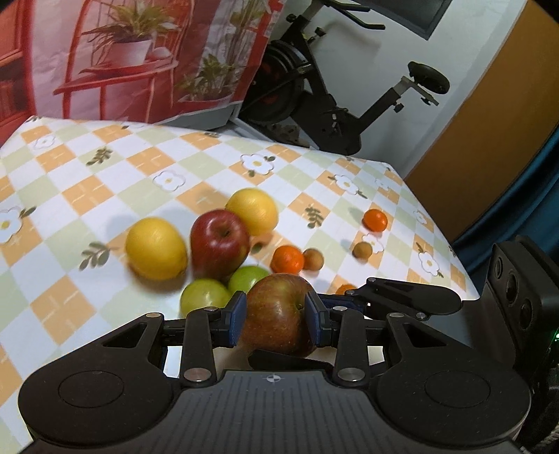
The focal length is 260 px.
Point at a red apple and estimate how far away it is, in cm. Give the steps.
Pixel: (220, 240)
Endpoints: (190, 246), (249, 246)
Apparent size = 249 - 190 = 59 px
Physical size ≈ 5.5 cm
Distance = focal length · physical size / apparent size = 260 · 5.5 / 59 = 24.2 cm
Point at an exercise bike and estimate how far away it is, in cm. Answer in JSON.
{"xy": [276, 96], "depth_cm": 124.4}
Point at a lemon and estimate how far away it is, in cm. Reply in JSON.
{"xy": [156, 249], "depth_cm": 21.2}
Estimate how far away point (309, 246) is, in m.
0.348
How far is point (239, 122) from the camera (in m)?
1.331
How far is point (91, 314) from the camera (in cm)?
19.1
